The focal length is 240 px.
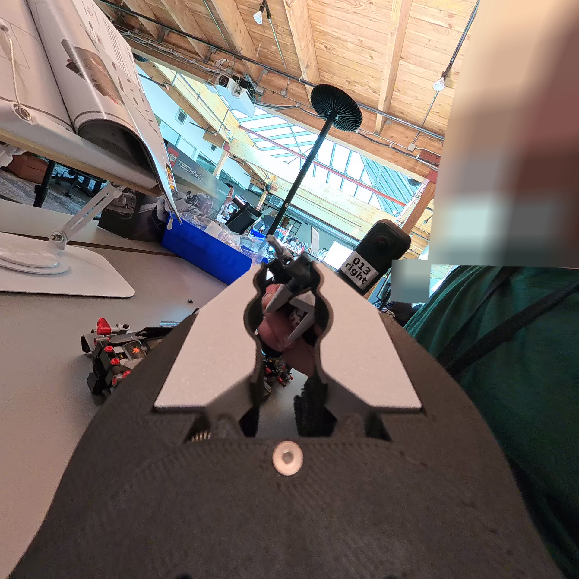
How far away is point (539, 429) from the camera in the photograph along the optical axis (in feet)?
0.614

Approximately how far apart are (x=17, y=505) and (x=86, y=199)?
4468mm

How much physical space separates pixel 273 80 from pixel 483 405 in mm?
5775

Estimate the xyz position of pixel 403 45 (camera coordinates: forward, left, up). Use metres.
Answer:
(2.743, -1.292, 2.753)

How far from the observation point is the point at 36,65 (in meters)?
0.232

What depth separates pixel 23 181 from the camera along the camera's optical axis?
2.792m

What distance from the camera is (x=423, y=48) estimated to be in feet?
8.688

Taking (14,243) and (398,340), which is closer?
(398,340)

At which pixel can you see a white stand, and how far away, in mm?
(62, 269), 337 mm

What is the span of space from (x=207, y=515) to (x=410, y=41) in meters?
4.013

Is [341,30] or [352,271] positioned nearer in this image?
[352,271]

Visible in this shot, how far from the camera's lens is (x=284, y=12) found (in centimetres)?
313.6

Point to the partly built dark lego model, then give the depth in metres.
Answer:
[109,351], 0.199 metres

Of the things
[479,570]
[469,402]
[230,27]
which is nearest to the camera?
[479,570]

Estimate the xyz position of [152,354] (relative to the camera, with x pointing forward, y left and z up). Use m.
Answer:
(0.077, 0.043, -0.021)

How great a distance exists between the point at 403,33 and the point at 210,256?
349.3 cm

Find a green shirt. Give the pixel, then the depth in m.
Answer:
(517, 376), 0.216 m

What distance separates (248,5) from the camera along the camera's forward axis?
3323mm

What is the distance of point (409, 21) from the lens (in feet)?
8.138

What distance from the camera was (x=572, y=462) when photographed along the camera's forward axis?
168mm
